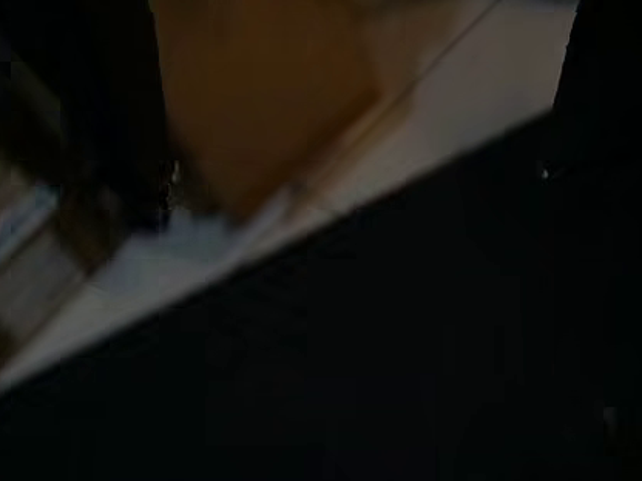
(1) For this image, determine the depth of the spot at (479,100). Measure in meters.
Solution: 0.770 meters.
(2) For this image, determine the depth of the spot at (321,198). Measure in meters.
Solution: 0.724 meters.
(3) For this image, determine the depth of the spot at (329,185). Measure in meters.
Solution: 0.731 meters.
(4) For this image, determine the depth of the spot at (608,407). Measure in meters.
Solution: 0.554 meters.
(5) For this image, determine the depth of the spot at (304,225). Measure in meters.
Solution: 0.709 meters.
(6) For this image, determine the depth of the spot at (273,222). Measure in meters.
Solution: 0.716 meters.
